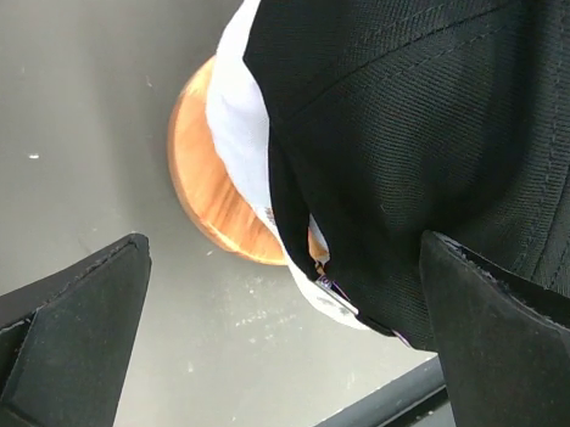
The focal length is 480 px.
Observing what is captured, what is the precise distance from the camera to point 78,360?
0.101 m

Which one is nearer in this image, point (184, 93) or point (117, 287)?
point (117, 287)

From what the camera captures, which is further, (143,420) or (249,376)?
(249,376)

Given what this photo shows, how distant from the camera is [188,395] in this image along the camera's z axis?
0.304 metres

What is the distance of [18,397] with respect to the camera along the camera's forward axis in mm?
79

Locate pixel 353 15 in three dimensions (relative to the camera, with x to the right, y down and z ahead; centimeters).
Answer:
(1.8, -5.1, 11.9)

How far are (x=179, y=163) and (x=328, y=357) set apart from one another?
0.589 feet

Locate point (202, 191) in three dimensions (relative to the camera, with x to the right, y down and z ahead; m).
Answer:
(-0.050, -0.013, 0.287)

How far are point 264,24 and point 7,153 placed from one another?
0.619ft

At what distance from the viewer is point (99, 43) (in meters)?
0.279

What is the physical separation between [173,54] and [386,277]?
0.224m

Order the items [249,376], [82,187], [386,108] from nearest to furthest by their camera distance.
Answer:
[386,108] < [82,187] < [249,376]

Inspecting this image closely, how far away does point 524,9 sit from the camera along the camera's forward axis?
4.31 inches

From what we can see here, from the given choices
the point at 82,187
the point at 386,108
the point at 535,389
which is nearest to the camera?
the point at 535,389

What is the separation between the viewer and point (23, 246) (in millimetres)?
259

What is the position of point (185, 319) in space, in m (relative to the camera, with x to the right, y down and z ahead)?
(-0.063, 0.066, 0.303)

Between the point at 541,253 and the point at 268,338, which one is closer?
the point at 541,253

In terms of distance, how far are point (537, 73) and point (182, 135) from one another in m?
0.212

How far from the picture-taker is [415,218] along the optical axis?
0.427 feet

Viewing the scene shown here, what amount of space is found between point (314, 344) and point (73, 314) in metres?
0.270

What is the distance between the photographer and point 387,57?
11.5 cm

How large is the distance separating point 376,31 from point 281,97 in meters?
0.033

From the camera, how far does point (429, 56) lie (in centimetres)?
11.4
